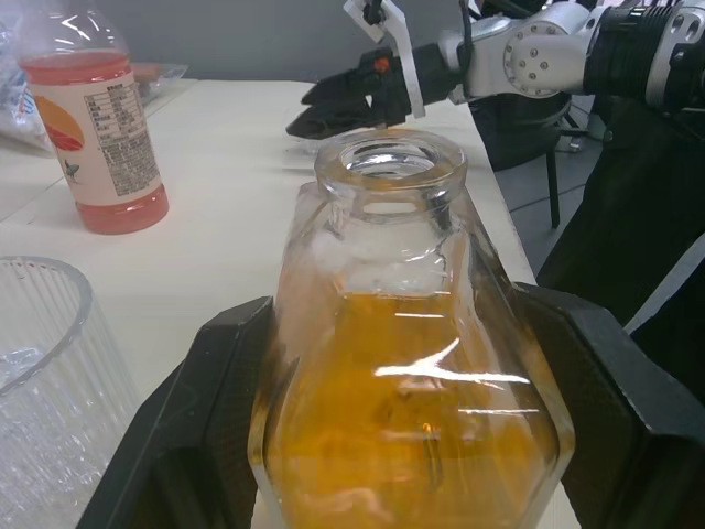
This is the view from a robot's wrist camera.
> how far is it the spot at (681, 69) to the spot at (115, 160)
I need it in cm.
38 cm.
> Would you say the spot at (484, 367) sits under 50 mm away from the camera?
No.
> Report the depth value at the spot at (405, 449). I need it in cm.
7 cm.
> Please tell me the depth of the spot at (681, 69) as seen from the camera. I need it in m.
0.28 m.
